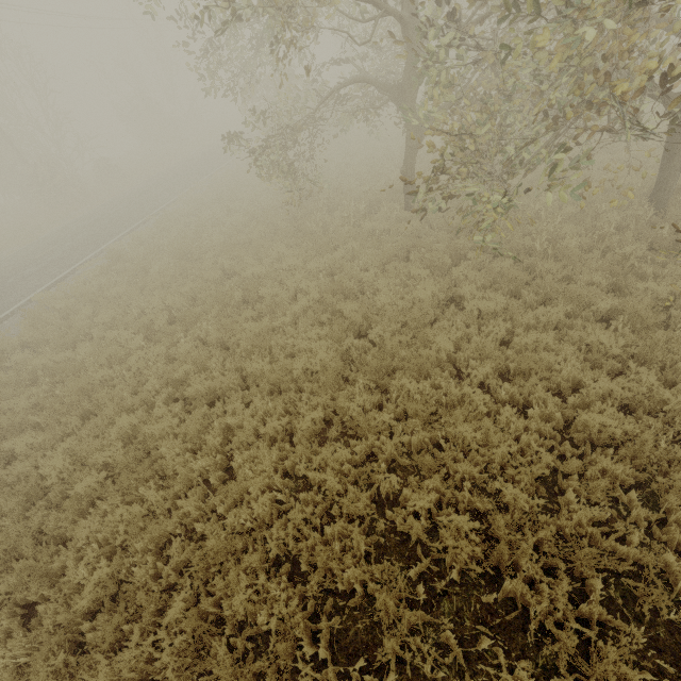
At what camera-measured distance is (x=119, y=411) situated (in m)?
7.18

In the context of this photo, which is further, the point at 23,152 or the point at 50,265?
the point at 23,152

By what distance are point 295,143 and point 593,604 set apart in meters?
14.4

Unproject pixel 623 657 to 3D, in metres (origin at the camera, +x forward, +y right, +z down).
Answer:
(3.26, 2.70, 3.03)

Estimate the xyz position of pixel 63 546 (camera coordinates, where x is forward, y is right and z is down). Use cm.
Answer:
(567, -462, 343)

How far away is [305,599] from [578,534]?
3.56 meters

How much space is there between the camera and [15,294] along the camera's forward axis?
13805 mm

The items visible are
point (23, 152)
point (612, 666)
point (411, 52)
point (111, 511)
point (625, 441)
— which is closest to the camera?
point (612, 666)

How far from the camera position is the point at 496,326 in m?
6.56

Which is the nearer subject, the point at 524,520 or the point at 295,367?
the point at 524,520

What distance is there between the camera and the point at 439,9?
19.1 feet

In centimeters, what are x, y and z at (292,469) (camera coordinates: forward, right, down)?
(575, -82, 218)

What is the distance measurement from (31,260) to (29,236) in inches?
270

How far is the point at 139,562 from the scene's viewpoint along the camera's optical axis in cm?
497

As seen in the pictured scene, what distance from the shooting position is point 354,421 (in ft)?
20.2

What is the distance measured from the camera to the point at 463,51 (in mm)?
6340

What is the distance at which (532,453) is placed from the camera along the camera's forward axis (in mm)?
4992

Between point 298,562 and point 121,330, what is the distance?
27.5 feet

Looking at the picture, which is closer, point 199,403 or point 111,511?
point 111,511

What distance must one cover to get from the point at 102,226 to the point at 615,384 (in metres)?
23.1

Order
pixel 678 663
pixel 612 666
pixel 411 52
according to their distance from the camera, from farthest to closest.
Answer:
1. pixel 411 52
2. pixel 678 663
3. pixel 612 666

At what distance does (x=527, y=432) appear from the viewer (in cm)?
511

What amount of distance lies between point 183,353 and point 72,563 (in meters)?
4.46
